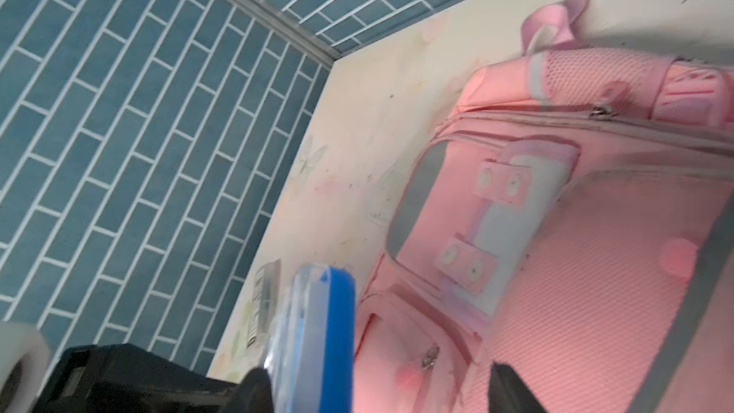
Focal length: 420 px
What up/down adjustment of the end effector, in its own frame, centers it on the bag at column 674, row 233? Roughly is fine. Down 0.02 m
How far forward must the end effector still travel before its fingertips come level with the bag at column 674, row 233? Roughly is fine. 0.08 m
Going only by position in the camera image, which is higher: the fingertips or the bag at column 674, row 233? The bag at column 674, row 233
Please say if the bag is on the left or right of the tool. Right
